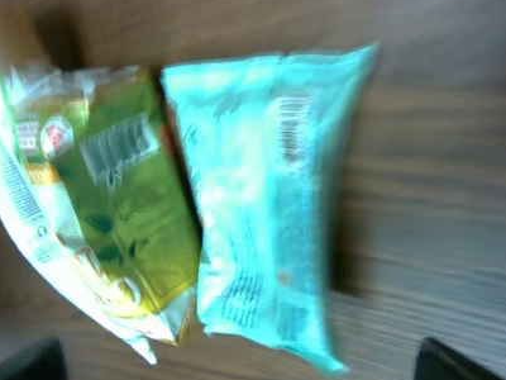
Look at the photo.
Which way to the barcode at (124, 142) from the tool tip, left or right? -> left
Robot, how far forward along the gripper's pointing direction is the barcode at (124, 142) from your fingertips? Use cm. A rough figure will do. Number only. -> 11
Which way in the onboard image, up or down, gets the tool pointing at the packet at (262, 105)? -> up
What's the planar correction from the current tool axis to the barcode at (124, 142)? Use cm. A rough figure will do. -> 5 left, then 2 up
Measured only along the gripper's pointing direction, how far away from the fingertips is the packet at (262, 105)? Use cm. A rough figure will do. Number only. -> 8
